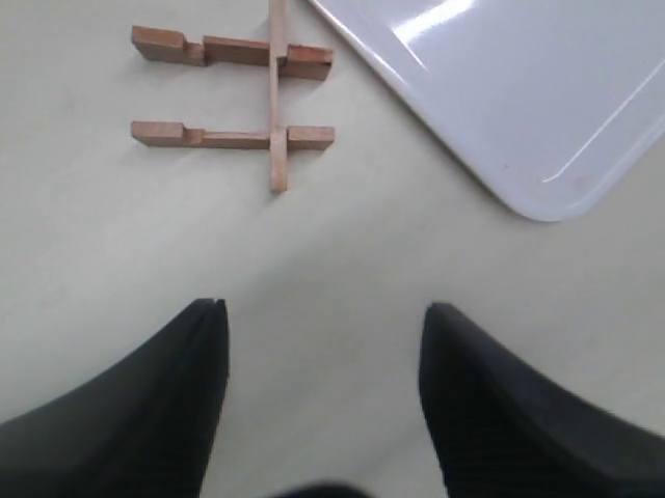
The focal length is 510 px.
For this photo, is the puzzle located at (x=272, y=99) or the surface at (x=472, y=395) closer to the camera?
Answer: That's the surface at (x=472, y=395).
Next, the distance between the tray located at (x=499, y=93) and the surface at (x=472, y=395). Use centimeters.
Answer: About 17.3 centimeters apart.
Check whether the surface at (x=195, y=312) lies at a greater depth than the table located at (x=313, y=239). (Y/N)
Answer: N
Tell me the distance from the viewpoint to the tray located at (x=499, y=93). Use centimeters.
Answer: Roughly 22.8 centimeters.
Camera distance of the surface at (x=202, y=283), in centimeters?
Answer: Somewhere near 21.6 centimeters.
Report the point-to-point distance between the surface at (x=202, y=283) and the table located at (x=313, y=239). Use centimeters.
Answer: Best guess: 5.0 centimeters.
